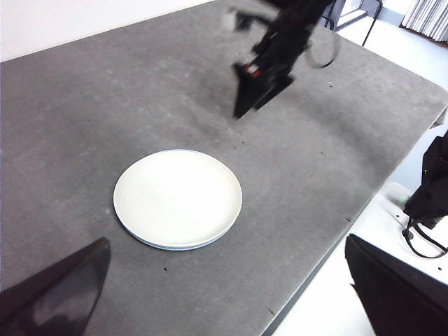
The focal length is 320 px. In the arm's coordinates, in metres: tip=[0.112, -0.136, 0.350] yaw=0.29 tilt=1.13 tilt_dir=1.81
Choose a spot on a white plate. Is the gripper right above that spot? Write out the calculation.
White plate: pixel (176, 198)
Going straight down, the gripper lands: below the picture
Offset right in the picture ≈ -0.060 m
Offset up in the picture ≈ 0.271 m
Picture right, in the arm's axes = (cos(yaw), sin(yaw)) = (cos(0.29), sin(0.29)) = (0.958, 0.286)
Picture up, in the arm's axes = (-sin(yaw), cos(yaw)) = (-0.286, 0.958)
Move = offset right × picture right + offset up × picture up = -0.060 × (0.958, 0.286) + 0.271 × (-0.286, 0.958) = (-0.135, 0.242) m
Goal = tip + move = (0.112, -0.136) + (-0.135, 0.242) = (-0.023, 0.106) m
Distance to move = √((-0.135)² + 0.242²) = 0.277 m
Lined up (within 0.02 m)? 0.277 ≥ 0.02, so no
